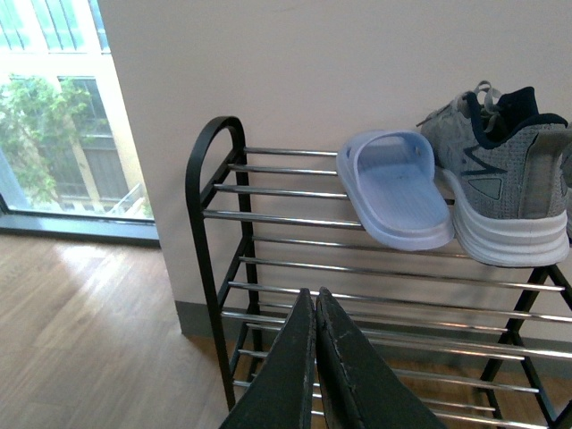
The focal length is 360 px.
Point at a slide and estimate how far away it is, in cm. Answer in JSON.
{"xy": [393, 187], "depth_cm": 38.4}
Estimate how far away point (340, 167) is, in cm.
42.1
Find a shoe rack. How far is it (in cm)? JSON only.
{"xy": [214, 215], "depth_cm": 38.2}
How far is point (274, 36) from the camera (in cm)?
46.9
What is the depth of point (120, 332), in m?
0.897
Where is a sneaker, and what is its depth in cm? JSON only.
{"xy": [500, 180], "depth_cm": 26.2}
